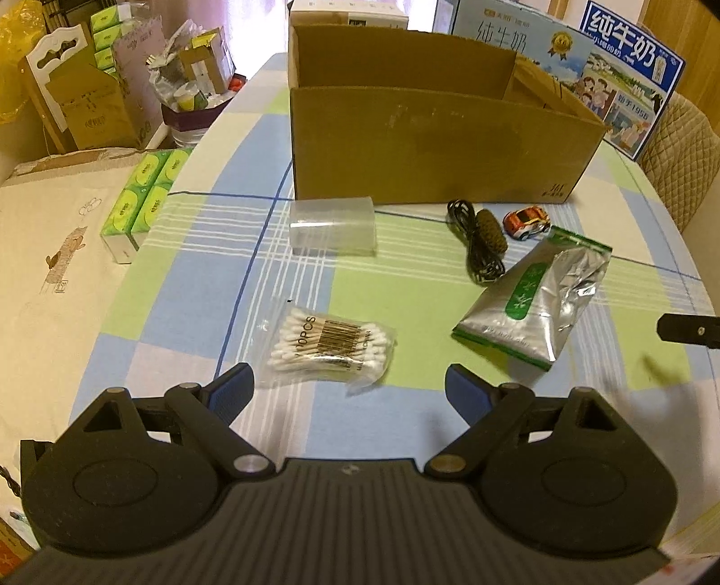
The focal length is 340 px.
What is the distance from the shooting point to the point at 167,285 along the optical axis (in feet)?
0.842

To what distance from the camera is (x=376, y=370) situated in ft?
0.694

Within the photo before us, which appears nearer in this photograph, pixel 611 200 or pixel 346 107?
pixel 346 107

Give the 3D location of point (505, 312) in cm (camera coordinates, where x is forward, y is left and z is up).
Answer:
(23.5, -11.7, -2.0)

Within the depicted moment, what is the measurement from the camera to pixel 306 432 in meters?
0.203

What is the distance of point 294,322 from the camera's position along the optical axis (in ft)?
0.744

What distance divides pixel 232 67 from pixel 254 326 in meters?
1.055

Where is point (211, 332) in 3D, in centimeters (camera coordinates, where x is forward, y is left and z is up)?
(23.7, 10.5, -3.5)

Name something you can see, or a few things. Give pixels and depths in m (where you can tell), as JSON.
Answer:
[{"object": "white box", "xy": [348, 9], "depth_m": 0.379}, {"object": "clear plastic case", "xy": [331, 221]}, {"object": "small toy car", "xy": [525, 221], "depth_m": 0.309}, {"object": "open cardboard box", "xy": [431, 144], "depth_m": 0.263}]

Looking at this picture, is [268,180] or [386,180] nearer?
[386,180]

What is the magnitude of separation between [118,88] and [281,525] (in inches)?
42.73

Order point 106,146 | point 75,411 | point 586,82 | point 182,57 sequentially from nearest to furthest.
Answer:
point 75,411
point 586,82
point 182,57
point 106,146

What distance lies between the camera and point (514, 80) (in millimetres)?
387

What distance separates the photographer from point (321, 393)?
0.219m

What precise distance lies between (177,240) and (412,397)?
0.247 meters

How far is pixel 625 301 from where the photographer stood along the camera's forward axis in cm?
28.5

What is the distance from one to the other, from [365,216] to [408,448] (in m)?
0.184

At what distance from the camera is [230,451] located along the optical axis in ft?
0.206
